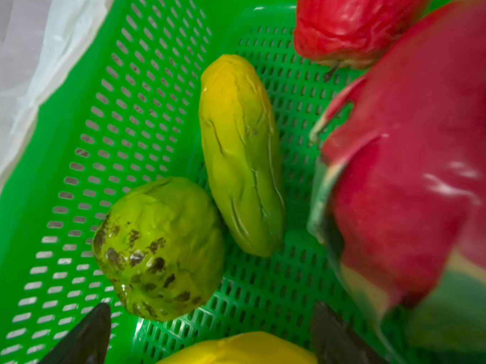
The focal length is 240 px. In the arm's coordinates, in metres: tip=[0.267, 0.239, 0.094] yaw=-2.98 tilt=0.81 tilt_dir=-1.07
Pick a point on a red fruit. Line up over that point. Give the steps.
Red fruit: at (439, 160)
Spot straight below the gripper: (243, 289)
Error right in the picture ≈ 0.076 m
Error up in the picture ≈ 0.045 m
Picture right, in the arm's axes = (cos(yaw), sin(yaw)) = (cos(-2.98), sin(-2.98)) = (-0.987, -0.161)
Picture up, in the arm's axes = (-sin(yaw), cos(yaw)) = (0.161, -0.987)
Move = error right × picture right + error up × picture up = 0.076 × (-0.987, -0.161) + 0.045 × (0.161, -0.987) = (-0.068, -0.057) m
New position = tip + move = (0.267, 0.239) + (-0.068, -0.057) = (0.199, 0.182) m
Length of the move = √((-0.068)² + (-0.057)²) = 0.089 m
Lined up before the move (within 0.02 m)? 0.089 ≥ 0.02, so no
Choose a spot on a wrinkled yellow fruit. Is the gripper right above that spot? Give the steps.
Wrinkled yellow fruit: at (241, 141)
Spot straight below the gripper: (243, 289)
Error right in the picture ≈ 0.013 m
Error up in the picture ≈ 0.076 m
Picture right, in the arm's axes = (cos(yaw), sin(yaw)) = (cos(-2.98), sin(-2.98)) = (-0.987, -0.161)
Picture up, in the arm's axes = (-sin(yaw), cos(yaw)) = (0.161, -0.987)
Move = error right × picture right + error up × picture up = 0.013 × (-0.987, -0.161) + 0.076 × (0.161, -0.987) = (-0.001, -0.077) m
New position = tip + move = (0.267, 0.239) + (-0.001, -0.077) = (0.266, 0.162) m
Length of the move = √((-0.001)² + (-0.077)²) = 0.077 m
Lined up (within 0.02 m)? 0.077 ≥ 0.02, so no
